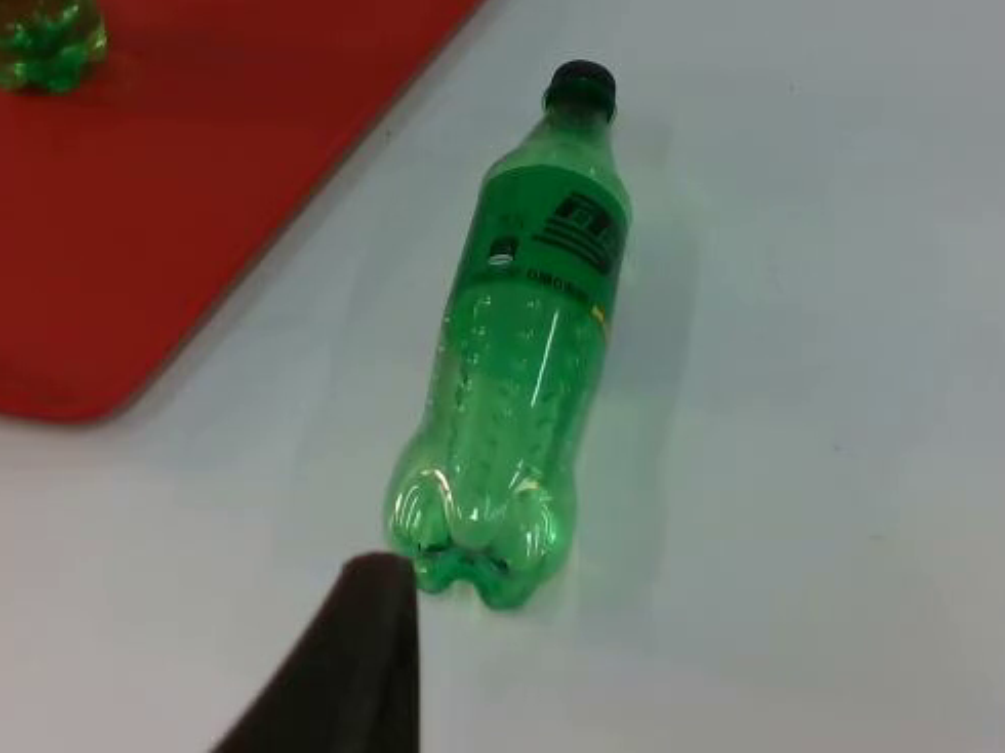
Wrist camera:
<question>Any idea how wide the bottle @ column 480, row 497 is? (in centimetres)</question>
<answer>Approximately 6 centimetres.</answer>
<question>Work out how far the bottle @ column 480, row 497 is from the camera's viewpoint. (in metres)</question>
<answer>0.40 metres.</answer>
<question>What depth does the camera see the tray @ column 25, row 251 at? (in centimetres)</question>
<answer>Its depth is about 53 centimetres.</answer>
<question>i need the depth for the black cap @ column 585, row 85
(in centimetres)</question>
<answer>Depth: 53 centimetres.</answer>
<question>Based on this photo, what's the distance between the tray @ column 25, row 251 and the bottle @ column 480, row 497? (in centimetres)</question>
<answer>roughly 25 centimetres</answer>
